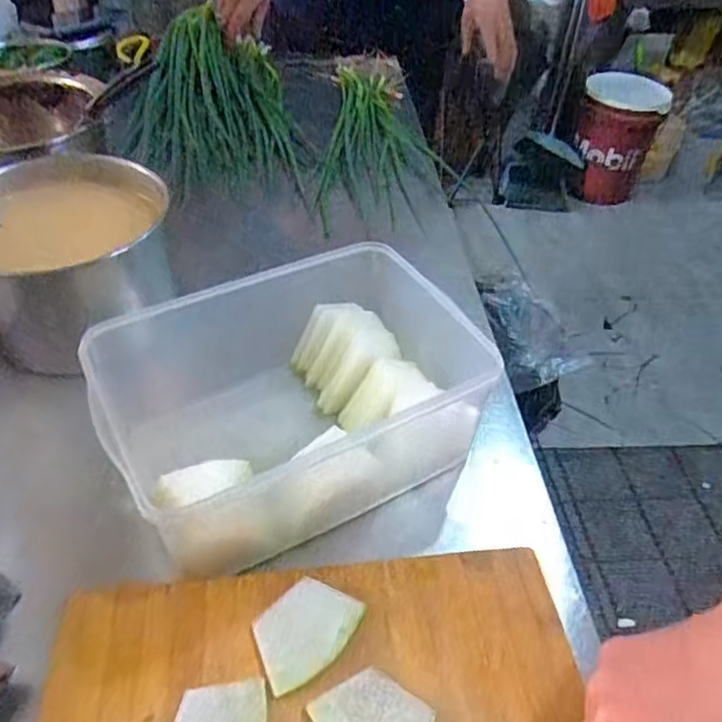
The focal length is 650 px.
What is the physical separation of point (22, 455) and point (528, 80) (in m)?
2.056

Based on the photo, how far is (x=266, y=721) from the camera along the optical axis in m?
0.367

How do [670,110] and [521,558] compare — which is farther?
[670,110]

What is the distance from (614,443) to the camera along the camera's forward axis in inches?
65.16

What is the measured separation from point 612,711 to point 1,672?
34.9cm

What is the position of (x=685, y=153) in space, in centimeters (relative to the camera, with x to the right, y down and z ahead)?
(125.7, -80.2, 252.6)

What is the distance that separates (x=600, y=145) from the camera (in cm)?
243.8

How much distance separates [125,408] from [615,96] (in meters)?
2.239

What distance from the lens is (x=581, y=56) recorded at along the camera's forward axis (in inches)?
91.81

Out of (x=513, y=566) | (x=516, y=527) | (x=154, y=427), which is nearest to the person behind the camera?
(x=513, y=566)

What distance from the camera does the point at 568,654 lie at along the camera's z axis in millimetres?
400

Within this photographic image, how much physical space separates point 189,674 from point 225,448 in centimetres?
18.5

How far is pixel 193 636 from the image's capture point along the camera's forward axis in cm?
40.2

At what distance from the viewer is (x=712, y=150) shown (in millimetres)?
2524

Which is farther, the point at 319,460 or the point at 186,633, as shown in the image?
the point at 319,460

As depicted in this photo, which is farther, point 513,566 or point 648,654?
point 513,566

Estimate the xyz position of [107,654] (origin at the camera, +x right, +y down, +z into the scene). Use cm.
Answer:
(-15.2, 17.7, 39.3)

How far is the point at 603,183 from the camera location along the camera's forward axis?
246.0 centimetres

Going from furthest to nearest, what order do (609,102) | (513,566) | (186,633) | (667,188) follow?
(667,188)
(609,102)
(513,566)
(186,633)

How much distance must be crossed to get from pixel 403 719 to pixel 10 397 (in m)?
0.427

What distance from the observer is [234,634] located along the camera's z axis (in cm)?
40.2

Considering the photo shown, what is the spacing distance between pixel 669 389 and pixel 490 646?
1646 mm

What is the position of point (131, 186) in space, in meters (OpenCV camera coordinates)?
(-0.226, -0.172, 0.642)
